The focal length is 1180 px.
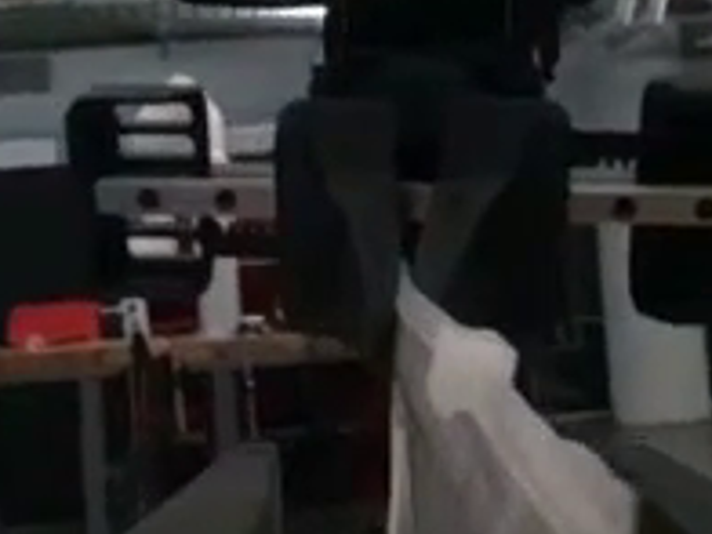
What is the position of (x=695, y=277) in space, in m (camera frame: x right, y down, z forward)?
(0.088, 0.003, 0.308)

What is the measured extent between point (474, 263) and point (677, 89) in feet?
0.268

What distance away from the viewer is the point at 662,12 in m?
5.713

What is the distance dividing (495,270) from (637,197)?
4.9 cm

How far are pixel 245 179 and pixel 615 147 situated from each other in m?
0.097

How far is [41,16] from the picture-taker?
202.03 inches

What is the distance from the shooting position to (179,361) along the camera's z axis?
8.840 ft

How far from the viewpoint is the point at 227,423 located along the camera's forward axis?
2.693m

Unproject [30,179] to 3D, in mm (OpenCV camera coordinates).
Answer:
(-1314, -351, 4719)

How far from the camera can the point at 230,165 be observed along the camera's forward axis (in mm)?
318

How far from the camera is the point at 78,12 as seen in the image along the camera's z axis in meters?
5.128

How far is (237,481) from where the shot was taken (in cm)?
9.5

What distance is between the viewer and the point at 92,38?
17.216ft

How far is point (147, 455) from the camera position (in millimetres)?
3233

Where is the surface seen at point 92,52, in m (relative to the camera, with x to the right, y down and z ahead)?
(-1.191, -0.965, 5.294)
